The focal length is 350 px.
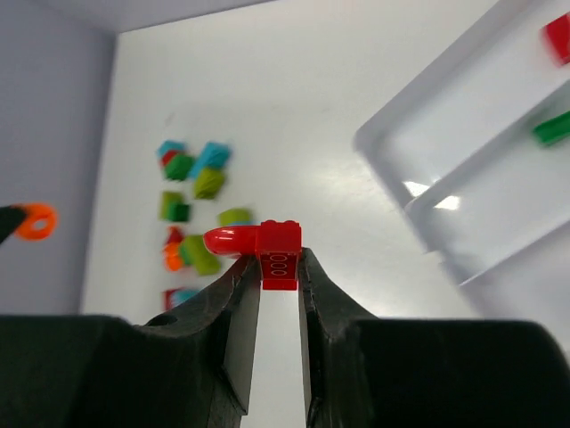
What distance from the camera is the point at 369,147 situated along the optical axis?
0.367m

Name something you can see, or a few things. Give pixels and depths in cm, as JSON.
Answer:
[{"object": "white tray", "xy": [383, 147], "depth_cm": 36.8}, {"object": "red lego", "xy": [267, 245], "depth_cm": 12.7}]

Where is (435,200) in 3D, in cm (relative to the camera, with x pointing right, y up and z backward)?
(13.6, 1.1, -33.0)

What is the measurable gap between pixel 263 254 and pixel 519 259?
257 mm

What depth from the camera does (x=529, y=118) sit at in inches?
10.99

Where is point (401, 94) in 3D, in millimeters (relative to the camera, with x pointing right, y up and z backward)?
(102, 110, -324)

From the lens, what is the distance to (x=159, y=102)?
2.090ft

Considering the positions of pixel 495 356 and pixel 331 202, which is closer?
pixel 495 356

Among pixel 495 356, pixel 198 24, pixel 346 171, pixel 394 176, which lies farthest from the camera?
pixel 198 24

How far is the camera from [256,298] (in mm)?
91

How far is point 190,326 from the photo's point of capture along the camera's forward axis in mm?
70

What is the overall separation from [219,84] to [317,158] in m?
0.225

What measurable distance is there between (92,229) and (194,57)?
0.468 metres

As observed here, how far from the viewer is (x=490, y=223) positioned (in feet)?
0.993

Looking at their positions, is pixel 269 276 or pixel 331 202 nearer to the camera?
pixel 269 276

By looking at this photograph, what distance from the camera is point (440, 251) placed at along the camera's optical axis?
32.7 centimetres

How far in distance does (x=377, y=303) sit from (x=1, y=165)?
0.756 metres

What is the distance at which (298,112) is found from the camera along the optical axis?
440 millimetres
